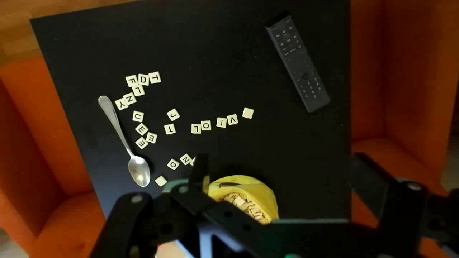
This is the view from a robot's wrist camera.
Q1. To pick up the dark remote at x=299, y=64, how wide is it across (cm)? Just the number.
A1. 4.5

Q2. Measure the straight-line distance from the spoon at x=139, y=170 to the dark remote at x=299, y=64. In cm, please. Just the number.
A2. 36.9

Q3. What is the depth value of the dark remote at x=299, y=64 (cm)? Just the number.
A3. 46.3

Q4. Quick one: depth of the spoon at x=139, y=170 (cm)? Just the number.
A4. 53.0

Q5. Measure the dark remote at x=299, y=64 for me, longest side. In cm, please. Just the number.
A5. 17.3

